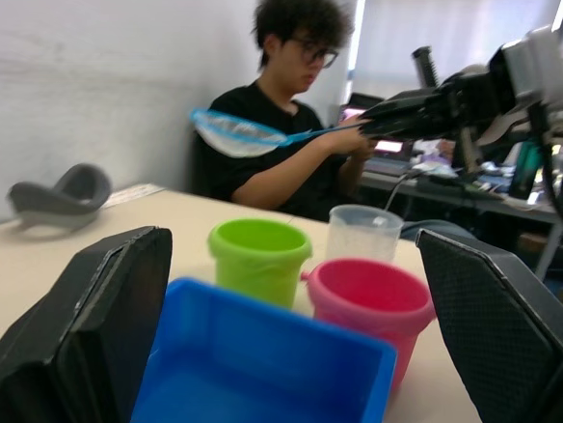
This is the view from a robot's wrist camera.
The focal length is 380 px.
Q1. Give the depth of point x=506, y=348 relative to the camera.
(a) 2.0 cm
(b) 6.6 cm
(c) 3.6 cm
A1. (b) 6.6 cm

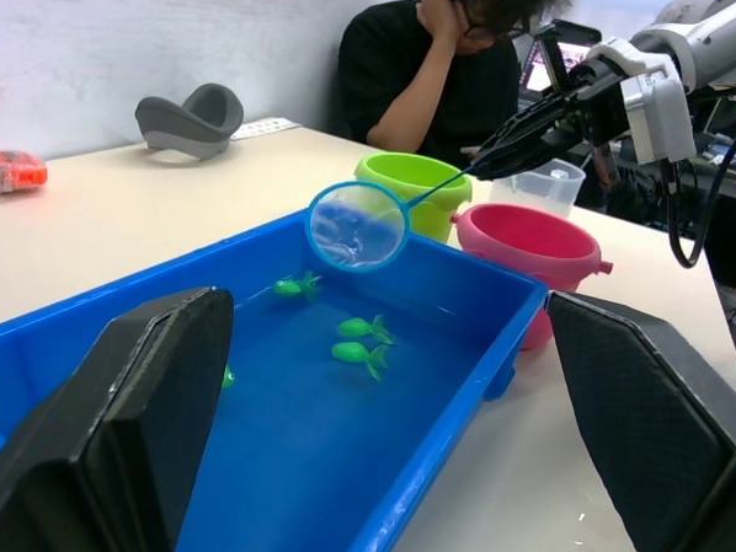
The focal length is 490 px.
Q2. Give the depth of point x=495, y=21 relative to the camera.
(a) 87.1 cm
(b) 185.4 cm
A2. (a) 87.1 cm

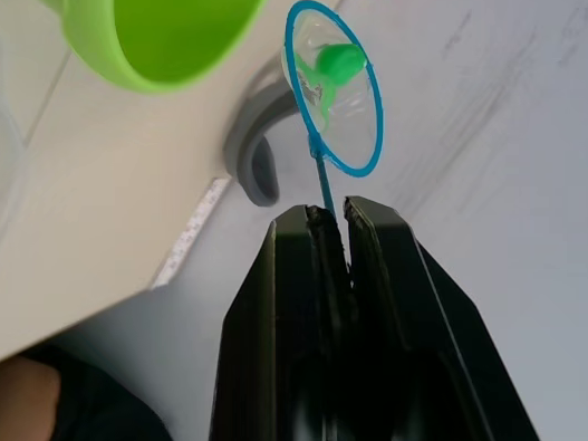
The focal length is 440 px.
Q3. Give the depth of point x=435, y=269 relative to the camera.
(a) 6.7 cm
(b) 3.9 cm
A3. (a) 6.7 cm

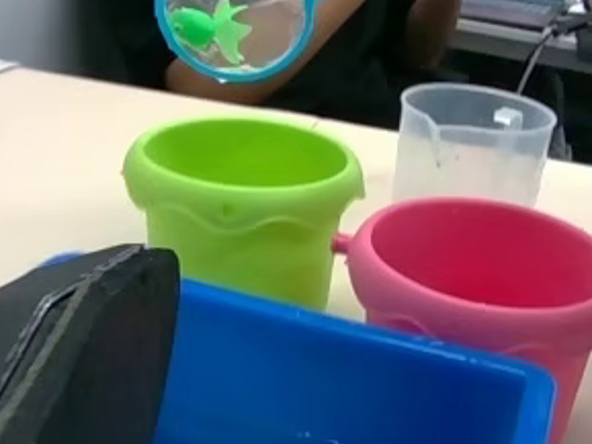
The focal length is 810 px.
Q4. Give the depth of point x=539, y=404 relative to the camera.
(a) 5.6 cm
(b) 12.0 cm
(c) 25.8 cm
A4. (c) 25.8 cm

